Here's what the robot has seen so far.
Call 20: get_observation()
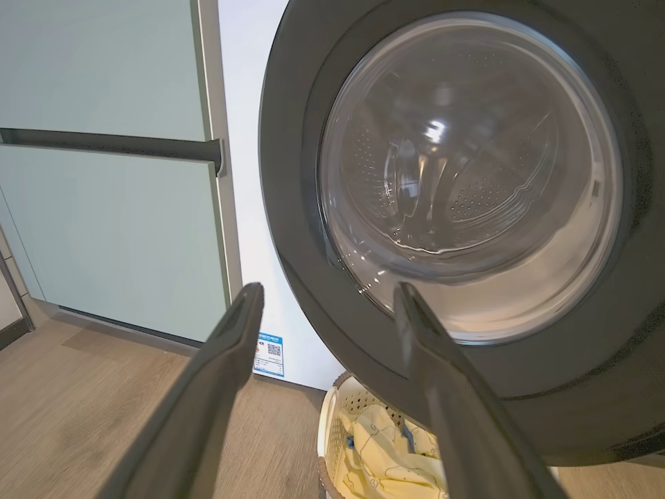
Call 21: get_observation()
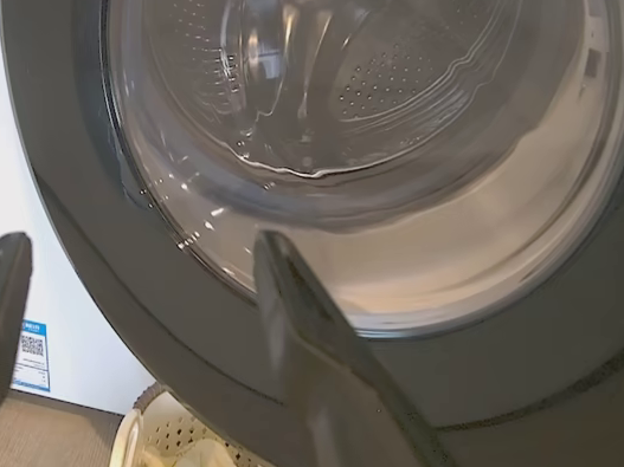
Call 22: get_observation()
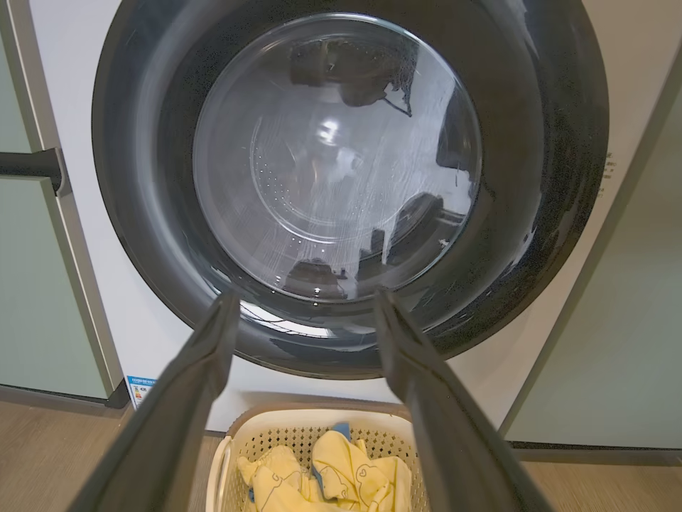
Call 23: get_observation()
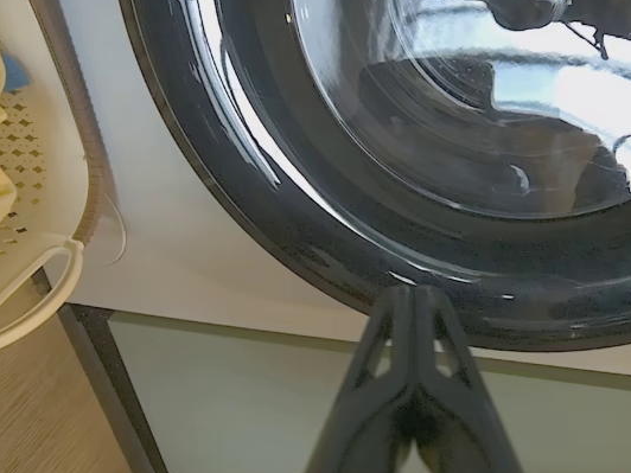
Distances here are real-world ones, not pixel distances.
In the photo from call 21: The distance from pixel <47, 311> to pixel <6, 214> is 12.4 cm.
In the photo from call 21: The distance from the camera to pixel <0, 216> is 50.7 cm.
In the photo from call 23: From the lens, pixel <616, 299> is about 37.3 cm away.
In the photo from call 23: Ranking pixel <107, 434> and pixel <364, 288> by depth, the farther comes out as pixel <107, 434>.
